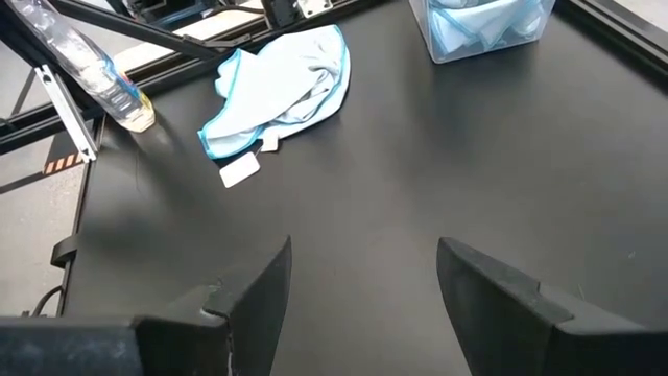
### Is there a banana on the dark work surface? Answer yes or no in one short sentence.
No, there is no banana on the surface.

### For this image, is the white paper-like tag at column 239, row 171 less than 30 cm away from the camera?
no

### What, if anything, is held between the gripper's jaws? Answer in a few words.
Nothing

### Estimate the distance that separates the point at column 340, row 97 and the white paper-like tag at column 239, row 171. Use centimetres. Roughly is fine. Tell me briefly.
I get 17 cm.

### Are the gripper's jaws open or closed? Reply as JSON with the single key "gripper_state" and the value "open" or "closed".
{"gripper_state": "open"}

